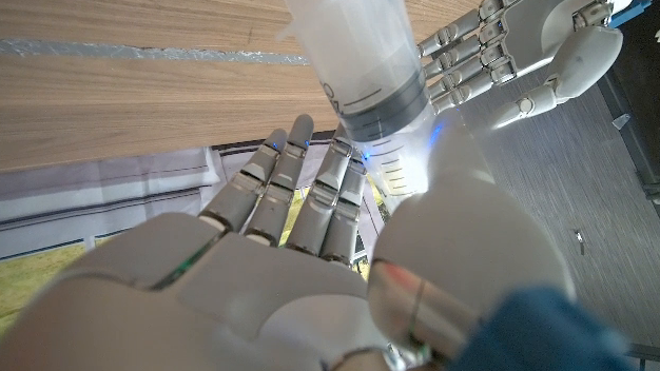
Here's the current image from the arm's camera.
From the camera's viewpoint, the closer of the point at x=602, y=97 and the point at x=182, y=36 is the point at x=182, y=36.
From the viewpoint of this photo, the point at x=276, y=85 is 414 millimeters away.
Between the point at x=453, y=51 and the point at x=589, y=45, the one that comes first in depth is the point at x=589, y=45.
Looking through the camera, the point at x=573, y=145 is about 1418 millimeters away.
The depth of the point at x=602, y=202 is 1363 millimeters.
